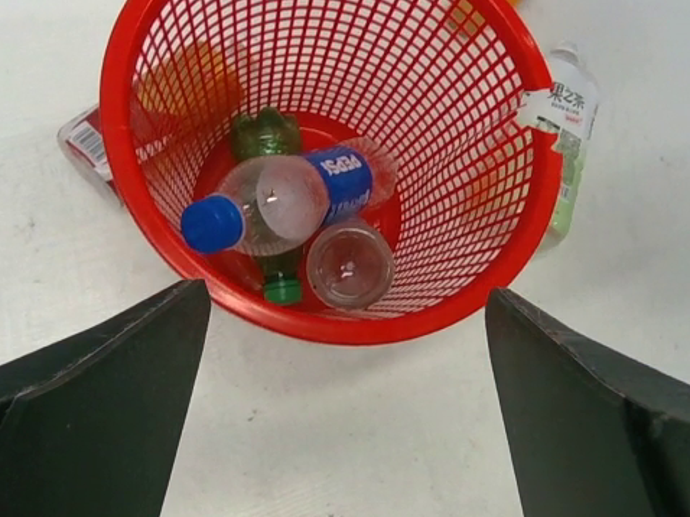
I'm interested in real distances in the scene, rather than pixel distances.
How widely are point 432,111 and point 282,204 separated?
150mm

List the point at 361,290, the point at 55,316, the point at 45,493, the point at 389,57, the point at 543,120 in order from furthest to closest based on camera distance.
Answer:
the point at 55,316 > the point at 389,57 > the point at 361,290 > the point at 543,120 > the point at 45,493

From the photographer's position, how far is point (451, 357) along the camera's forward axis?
20.17 inches

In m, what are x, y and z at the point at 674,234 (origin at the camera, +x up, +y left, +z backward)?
(0.026, -0.356, -0.597)

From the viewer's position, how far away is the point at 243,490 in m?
0.45

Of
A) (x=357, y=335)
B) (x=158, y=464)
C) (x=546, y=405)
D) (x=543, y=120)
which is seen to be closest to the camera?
(x=546, y=405)

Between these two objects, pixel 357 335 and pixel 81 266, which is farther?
pixel 81 266

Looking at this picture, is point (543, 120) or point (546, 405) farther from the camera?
point (543, 120)

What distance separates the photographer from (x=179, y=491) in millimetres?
441

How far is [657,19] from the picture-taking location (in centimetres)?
65.7

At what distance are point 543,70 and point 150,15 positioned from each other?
223 mm

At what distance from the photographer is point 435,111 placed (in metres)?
0.42

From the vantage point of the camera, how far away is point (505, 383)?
129 mm

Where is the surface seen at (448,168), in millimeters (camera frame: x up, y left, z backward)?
(67, -76, -415)

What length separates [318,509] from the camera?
0.46 meters

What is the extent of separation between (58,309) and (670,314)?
0.57 metres

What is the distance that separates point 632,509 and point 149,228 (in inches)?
9.20

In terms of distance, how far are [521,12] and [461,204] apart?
33.1 centimetres

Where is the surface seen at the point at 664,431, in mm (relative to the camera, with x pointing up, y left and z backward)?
(-19, -35, -61)

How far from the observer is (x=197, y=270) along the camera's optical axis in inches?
10.29

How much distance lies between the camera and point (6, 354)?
1.418 feet

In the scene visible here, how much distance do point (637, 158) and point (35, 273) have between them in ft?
1.96
